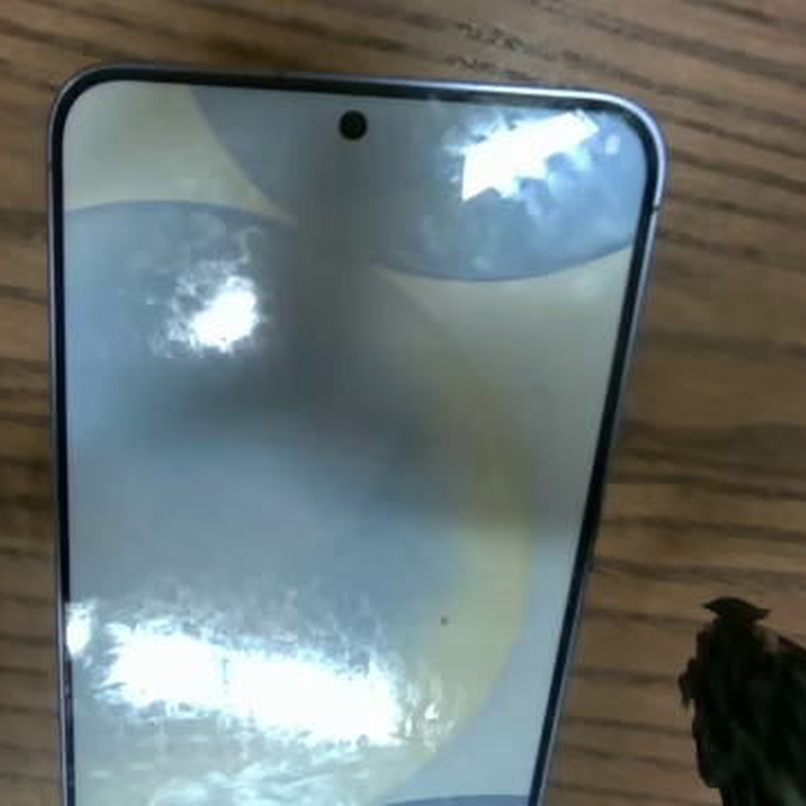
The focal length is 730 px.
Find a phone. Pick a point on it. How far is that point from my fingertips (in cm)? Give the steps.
Where the fingertips would meet: pixel (292, 662), depth ≈ 9.5 cm
Phone: pixel (350, 247), depth ≈ 9.5 cm
Ahead = object depth - fingertip depth = 9.5 - 9.5 = 0.0 cm
Right of the fingertips ≈ 0.8 cm
Down from the fingertips ≈ -5.4 cm
Distance = √(ahead² + right² + down²) = √(0.0² + 0.8² + (-5.4)²) = 5.5 cm
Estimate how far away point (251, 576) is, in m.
0.107
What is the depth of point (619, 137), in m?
0.088
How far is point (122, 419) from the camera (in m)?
0.101
